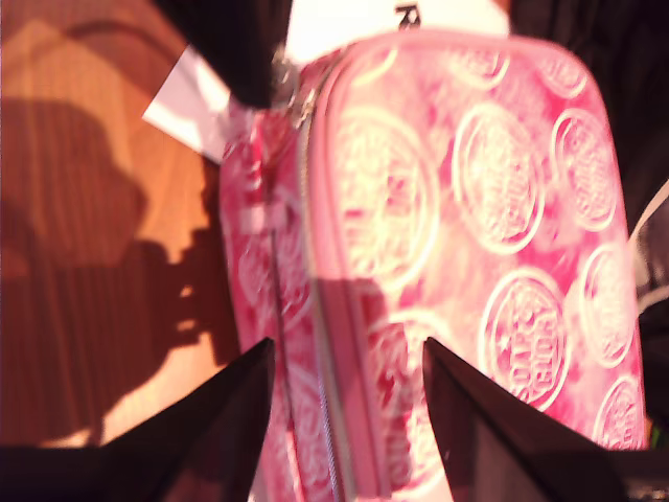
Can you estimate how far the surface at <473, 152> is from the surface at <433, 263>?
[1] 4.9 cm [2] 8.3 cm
1
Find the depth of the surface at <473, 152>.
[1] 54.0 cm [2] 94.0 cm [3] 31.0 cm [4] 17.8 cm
4
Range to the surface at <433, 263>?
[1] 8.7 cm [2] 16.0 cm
2
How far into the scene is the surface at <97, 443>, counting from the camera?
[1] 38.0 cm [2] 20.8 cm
2
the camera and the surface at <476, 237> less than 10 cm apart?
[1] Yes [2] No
2
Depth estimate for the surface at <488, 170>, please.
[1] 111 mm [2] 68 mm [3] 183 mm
3
